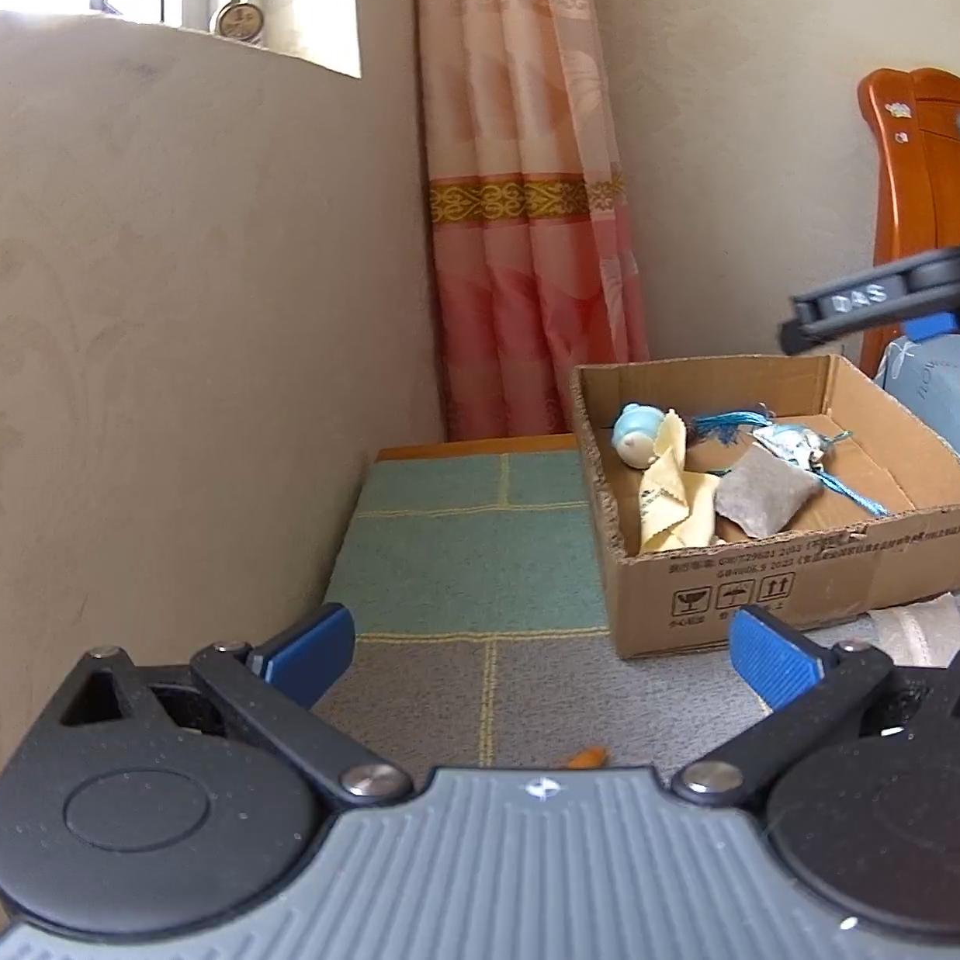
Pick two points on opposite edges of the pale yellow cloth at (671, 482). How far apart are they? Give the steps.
Real size ≈ 5.3 cm
Endpoints: (641, 480), (716, 487)
Size in the image = √((716 - 641)² + (487 - 480)²) = 75 px
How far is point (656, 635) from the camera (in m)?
0.295
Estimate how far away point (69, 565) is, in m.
0.151
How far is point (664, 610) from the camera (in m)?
0.284
